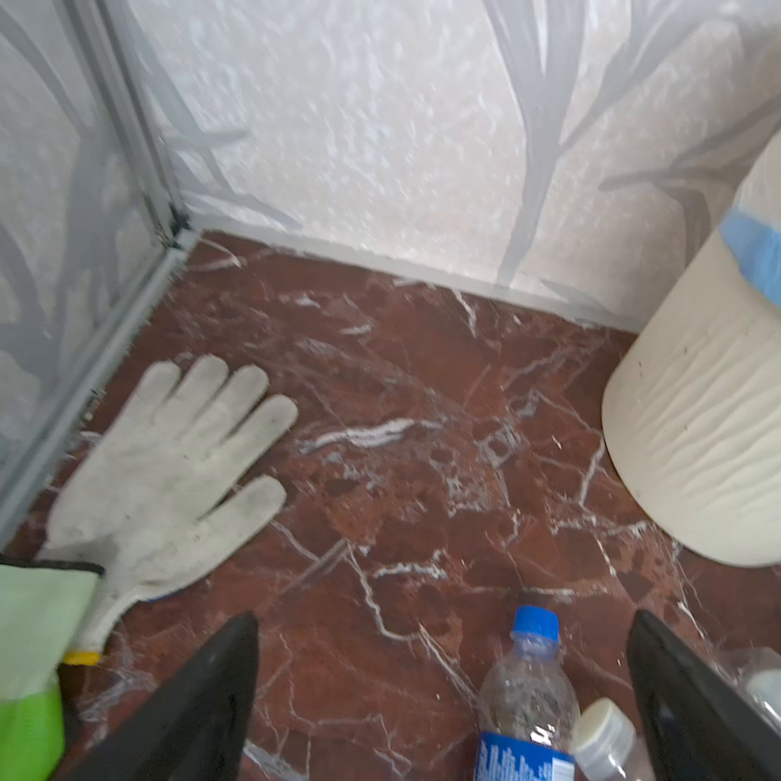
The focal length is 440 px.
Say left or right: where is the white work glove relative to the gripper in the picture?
left
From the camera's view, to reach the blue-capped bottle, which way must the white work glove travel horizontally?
right
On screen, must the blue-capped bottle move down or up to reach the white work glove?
up
